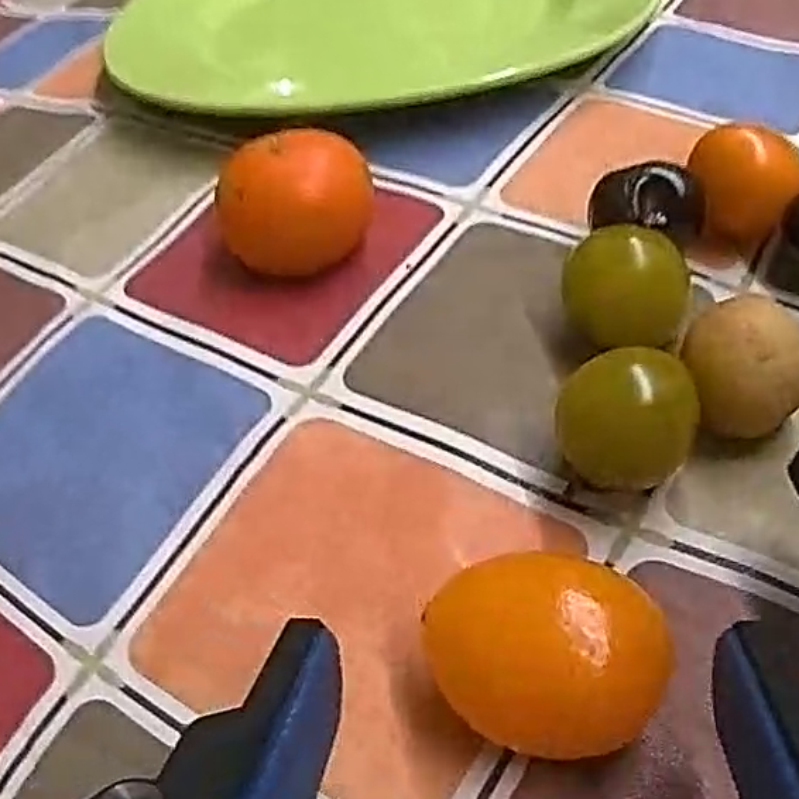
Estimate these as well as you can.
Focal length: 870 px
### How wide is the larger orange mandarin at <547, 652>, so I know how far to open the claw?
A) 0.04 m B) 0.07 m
A) 0.04 m

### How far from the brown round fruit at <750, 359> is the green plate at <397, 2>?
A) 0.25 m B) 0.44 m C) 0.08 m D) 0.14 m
A) 0.25 m

